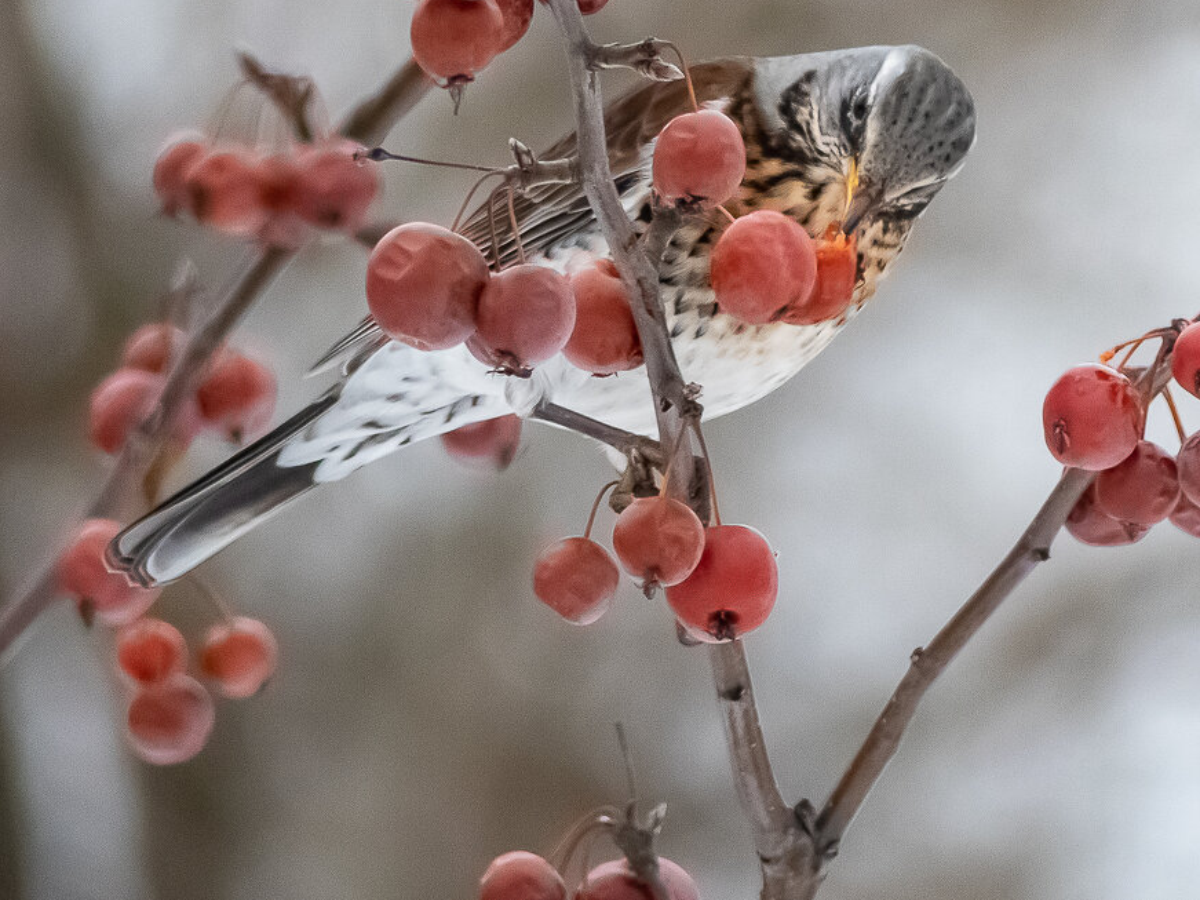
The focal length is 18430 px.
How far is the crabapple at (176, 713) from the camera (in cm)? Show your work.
Endpoints: (174, 675), (174, 764)
Real size ≈ 2.0 cm
Size in the image = 764 − 675 = 89 px
Depth = focal length × real size / size in the image = 18430 × 2.0 / 89 = 414.2 cm
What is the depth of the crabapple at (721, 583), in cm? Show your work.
Endpoints: (721, 525), (721, 641)
Real size ≈ 2.5 cm
Size in the image = 641 − 525 = 116 px
Depth = focal length × real size / size in the image = 18430 × 2.5 / 116 = 397.2 cm
